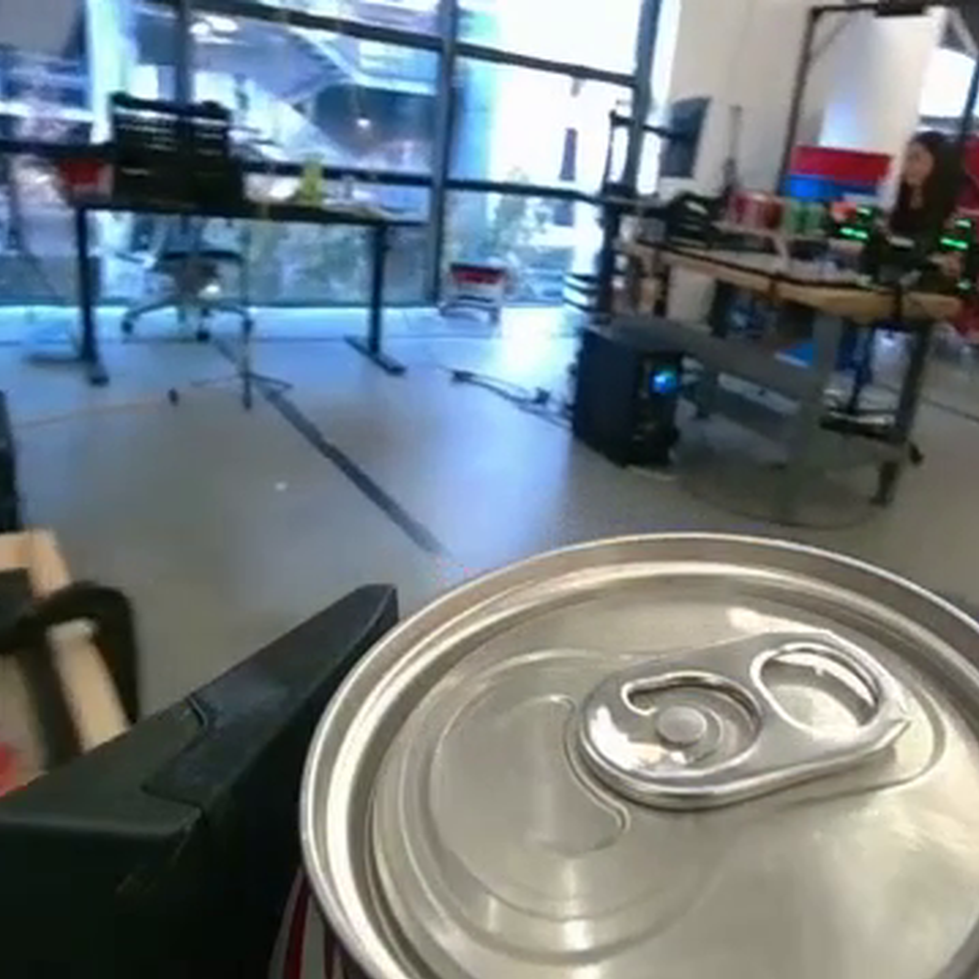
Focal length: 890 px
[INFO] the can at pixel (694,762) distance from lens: 0.07 metres
